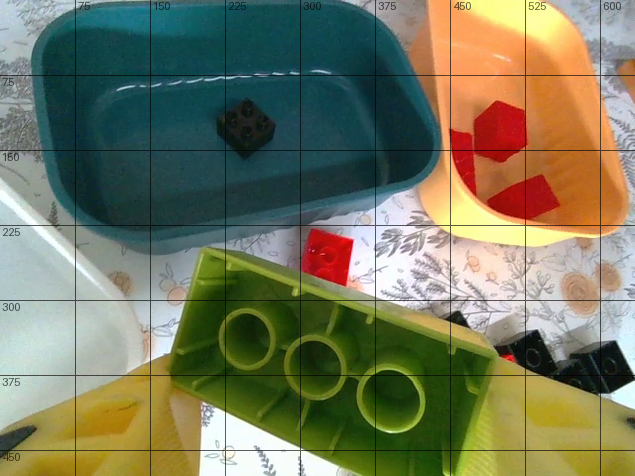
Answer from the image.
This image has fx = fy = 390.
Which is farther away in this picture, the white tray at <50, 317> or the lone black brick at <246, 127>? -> the lone black brick
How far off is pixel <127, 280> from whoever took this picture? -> 0.251 m
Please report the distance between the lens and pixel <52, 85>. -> 0.223 m
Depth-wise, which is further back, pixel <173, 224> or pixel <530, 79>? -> pixel <530, 79>
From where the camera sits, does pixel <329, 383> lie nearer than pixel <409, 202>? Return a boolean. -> true
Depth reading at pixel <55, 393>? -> 0.218 m
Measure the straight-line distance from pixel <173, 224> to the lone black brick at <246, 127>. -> 0.088 m
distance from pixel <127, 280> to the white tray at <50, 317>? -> 0.047 m
